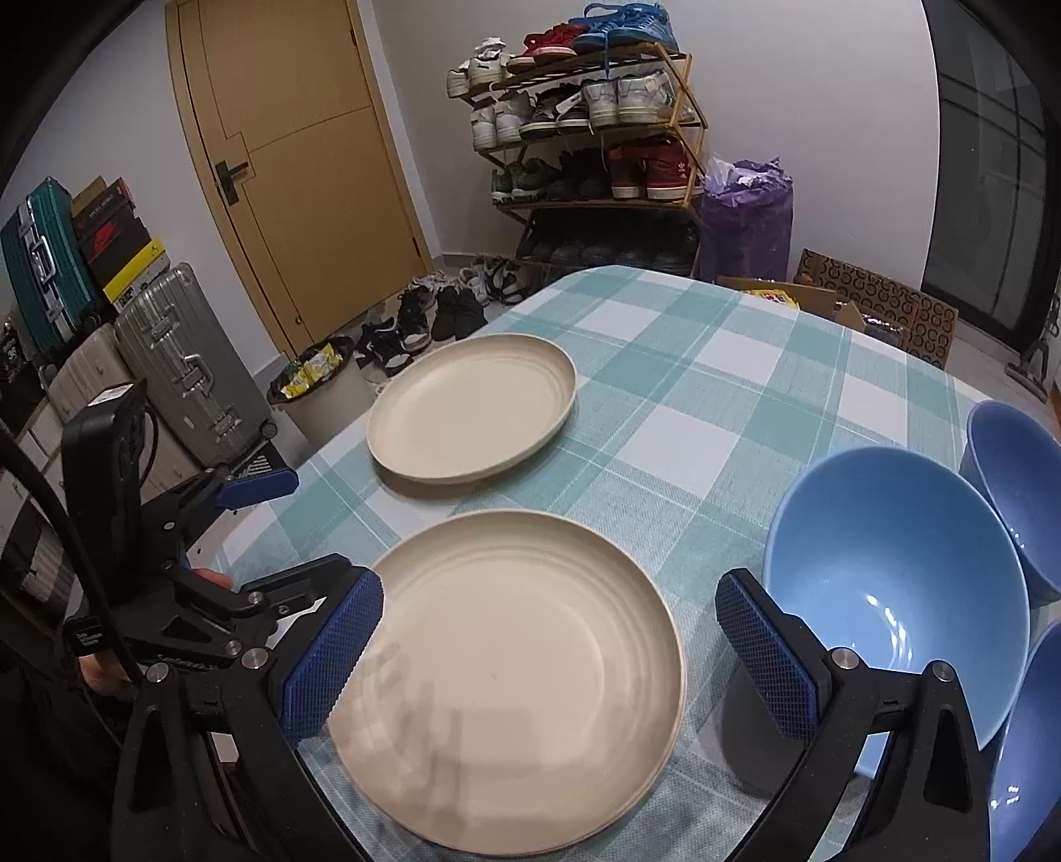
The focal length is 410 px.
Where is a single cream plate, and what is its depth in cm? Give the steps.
Position in the image: (473, 407)
Opposite edges: (369, 450), (575, 370)
Size in the image = √((575 − 369)² + (450 − 370)²) = 221 px
Real size ≈ 19.5 cm
Depth = focal length × real size / size in the image = 410 × 19.5 / 221 = 36.2 cm
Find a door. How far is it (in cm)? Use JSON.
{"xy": [304, 152], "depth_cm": 115.2}
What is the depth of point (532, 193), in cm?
102.7
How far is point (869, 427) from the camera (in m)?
0.280
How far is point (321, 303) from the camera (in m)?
1.599
